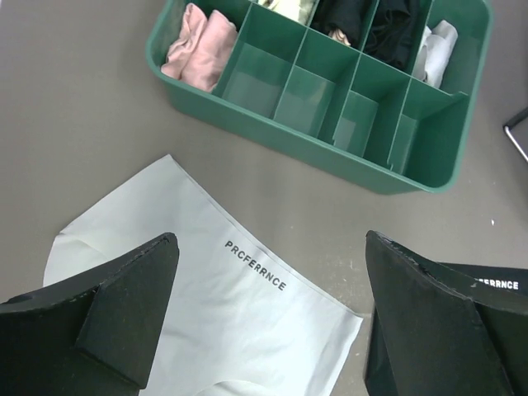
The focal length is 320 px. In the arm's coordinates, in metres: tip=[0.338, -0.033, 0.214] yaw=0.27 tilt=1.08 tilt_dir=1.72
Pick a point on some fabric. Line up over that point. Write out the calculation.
Fabric: pixel (208, 61)
Spot straight below the gripper: (234, 253)
Offset right in the picture ~ -0.033 m
Offset up in the picture ~ 0.176 m
Picture right, in the arm's axes = (cos(yaw), sin(yaw)) = (cos(0.27), sin(0.27)) = (0.964, 0.267)
Picture up, in the arm's axes = (-sin(yaw), cos(yaw)) = (-0.267, 0.964)
Move = offset right * picture right + offset up * picture up = -0.033 * (0.964, 0.267) + 0.176 * (-0.267, 0.964) = (-0.079, 0.161) m
Goal = tip + move = (0.338, -0.033) + (-0.079, 0.161) = (0.259, 0.128) m
Distance to move = sqrt((-0.079)**2 + 0.161**2) = 0.179 m
Lined up before moving (within 0.02 m)? 0.179 >= 0.02, so no
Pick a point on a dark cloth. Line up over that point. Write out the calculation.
Dark cloth: pixel (391, 35)
Spot straight below the gripper: (234, 253)
Offset right in the picture ~ 0.156 m
Offset up in the picture ~ 0.227 m
Picture right, in the arm's axes = (cos(yaw), sin(yaw)) = (cos(0.27), sin(0.27)) = (0.964, 0.267)
Picture up, in the arm's axes = (-sin(yaw), cos(yaw)) = (-0.267, 0.964)
Move = offset right * picture right + offset up * picture up = 0.156 * (0.964, 0.267) + 0.227 * (-0.267, 0.964) = (0.090, 0.260) m
Goal = tip + move = (0.338, -0.033) + (0.090, 0.260) = (0.428, 0.227) m
Distance to move = sqrt(0.090**2 + 0.260**2) = 0.275 m
Lined up before moving (within 0.02 m)? 0.275 >= 0.02, so no
